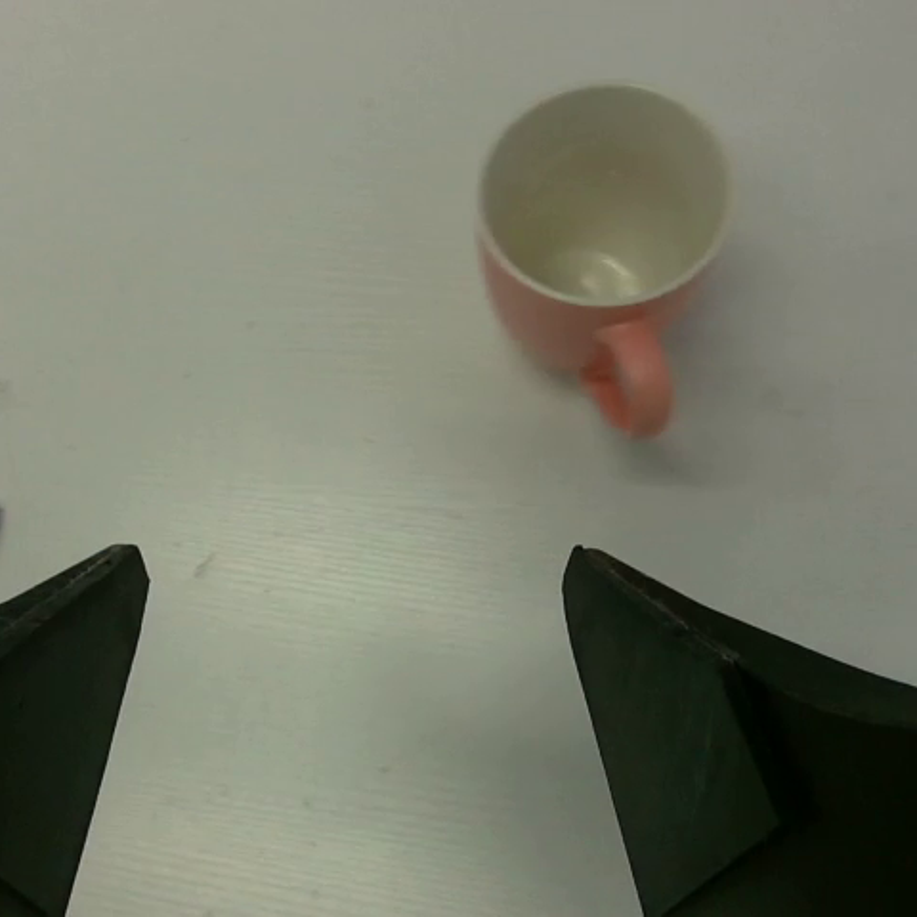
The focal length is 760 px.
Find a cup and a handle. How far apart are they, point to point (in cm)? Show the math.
Cup: pixel (604, 190), depth ≈ 27.4 cm
Handle: pixel (629, 383), depth ≈ 24.4 cm
Offset in the image plane ≈ 7.4 cm
Depth offset = 27.4 − 24.4 = 3.0 cm
Straight-line distance = √(offset in the image plane² + depth offset²) = √(7.4² + 3.0²) = 8.0 cm
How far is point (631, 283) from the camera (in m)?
0.33
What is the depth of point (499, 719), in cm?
30.6
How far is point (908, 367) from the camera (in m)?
0.30
